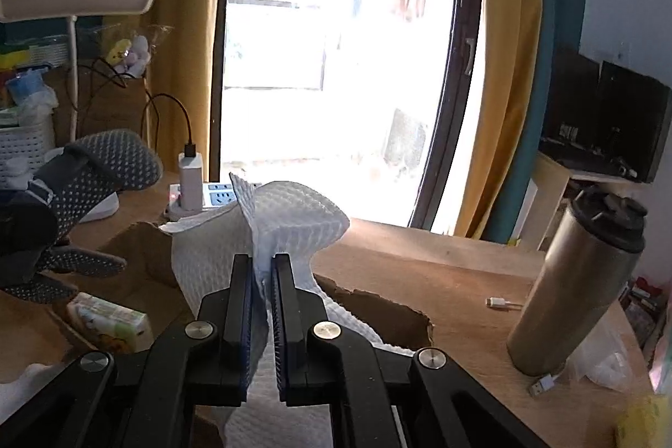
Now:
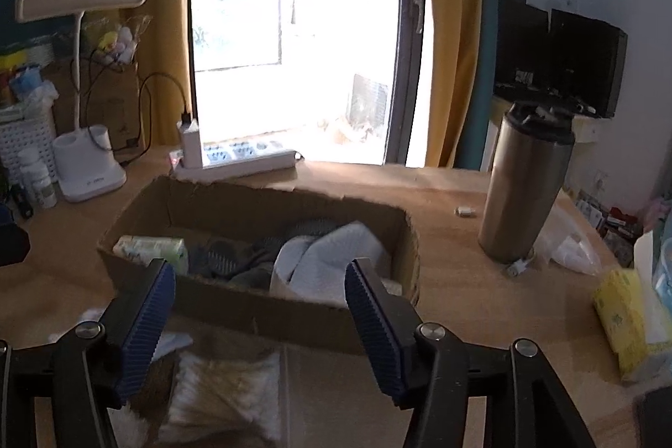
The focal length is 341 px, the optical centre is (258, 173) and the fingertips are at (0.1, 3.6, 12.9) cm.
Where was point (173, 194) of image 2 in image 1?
[155, 245]
